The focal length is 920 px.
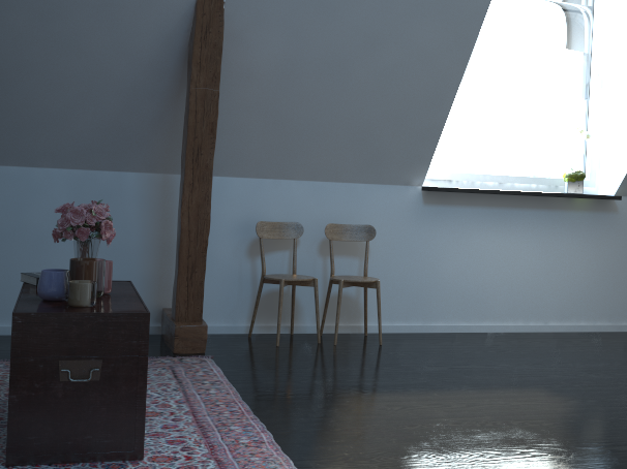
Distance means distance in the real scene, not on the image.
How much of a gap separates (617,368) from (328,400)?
1.88 metres

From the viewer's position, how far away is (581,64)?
22195 mm

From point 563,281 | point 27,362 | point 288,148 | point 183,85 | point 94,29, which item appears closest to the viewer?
point 27,362

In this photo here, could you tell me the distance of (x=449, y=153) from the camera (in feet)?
72.4

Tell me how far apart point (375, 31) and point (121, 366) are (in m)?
2.65

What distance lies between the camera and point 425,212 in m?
5.91

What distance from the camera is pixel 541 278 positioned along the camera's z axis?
6.16 metres

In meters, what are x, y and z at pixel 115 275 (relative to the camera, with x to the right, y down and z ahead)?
(-1.15, 0.24, 5.45)

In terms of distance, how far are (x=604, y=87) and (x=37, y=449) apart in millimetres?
4818

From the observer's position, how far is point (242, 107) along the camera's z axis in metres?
5.22

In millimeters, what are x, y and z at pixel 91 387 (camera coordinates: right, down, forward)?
(-715, 496, 3048)

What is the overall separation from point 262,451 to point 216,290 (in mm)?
2442

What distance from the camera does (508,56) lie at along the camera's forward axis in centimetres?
2209

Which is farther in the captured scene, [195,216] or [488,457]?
[195,216]

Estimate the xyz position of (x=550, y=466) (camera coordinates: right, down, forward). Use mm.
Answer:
(824, 806, 3172)

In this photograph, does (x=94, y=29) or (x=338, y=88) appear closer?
(x=94, y=29)

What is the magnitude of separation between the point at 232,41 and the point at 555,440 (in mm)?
2670

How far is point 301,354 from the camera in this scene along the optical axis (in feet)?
16.6

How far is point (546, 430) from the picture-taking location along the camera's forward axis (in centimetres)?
365

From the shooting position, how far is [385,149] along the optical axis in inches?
221

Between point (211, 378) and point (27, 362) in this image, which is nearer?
point (27, 362)

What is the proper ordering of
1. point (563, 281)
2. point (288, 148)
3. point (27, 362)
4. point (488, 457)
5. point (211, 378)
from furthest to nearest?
point (563, 281) → point (288, 148) → point (211, 378) → point (488, 457) → point (27, 362)

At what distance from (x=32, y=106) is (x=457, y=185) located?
2.77 metres
